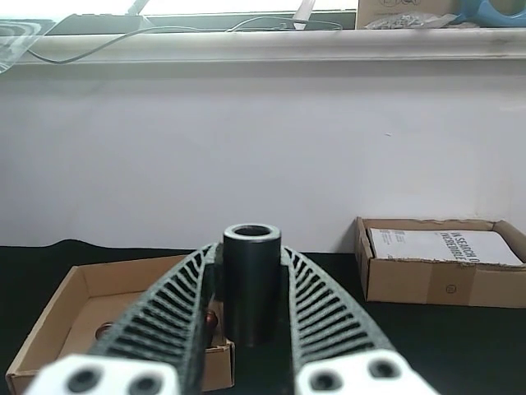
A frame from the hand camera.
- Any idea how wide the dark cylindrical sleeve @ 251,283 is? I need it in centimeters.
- roughly 1.8 cm
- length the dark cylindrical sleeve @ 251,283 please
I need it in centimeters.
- roughly 4.1 cm
